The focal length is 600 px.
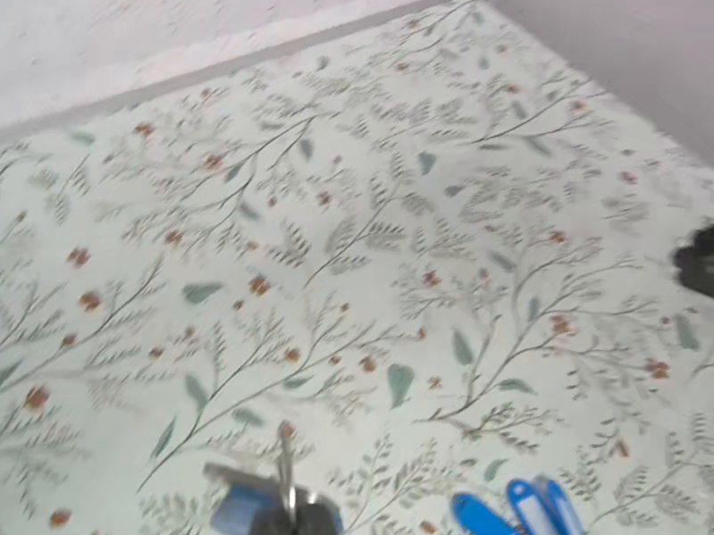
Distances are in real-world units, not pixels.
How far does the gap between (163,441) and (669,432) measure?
0.360 meters

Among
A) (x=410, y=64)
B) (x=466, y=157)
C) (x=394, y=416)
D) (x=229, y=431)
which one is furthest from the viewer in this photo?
(x=410, y=64)

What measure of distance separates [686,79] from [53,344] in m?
0.714

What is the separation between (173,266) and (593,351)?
0.336m

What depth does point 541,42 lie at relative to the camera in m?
0.834

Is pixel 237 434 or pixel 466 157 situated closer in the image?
pixel 237 434

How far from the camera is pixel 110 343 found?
416 mm

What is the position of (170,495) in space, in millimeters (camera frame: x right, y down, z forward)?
(-117, 129, 374)

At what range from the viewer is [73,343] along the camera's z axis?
41.0 centimetres

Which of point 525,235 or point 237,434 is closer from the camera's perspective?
point 237,434

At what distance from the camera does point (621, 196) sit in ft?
2.021

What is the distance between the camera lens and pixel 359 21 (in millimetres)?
709

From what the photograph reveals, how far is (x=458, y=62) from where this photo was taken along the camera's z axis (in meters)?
0.696

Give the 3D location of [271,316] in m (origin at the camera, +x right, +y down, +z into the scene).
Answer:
(-0.069, 0.033, 0.457)

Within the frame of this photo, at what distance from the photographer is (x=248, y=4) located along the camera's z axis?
62.7 centimetres

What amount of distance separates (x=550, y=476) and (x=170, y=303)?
0.945 ft

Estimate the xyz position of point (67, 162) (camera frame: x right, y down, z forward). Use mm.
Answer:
(-257, -87, 497)

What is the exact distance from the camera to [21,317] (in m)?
0.412

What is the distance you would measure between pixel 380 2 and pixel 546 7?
230 mm

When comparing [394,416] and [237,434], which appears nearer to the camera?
[237,434]

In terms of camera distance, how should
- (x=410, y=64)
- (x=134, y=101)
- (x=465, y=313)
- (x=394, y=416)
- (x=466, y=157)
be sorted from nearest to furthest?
(x=394, y=416), (x=465, y=313), (x=134, y=101), (x=466, y=157), (x=410, y=64)

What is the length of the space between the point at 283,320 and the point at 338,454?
0.329 feet

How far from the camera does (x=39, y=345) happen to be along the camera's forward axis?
1.327 feet
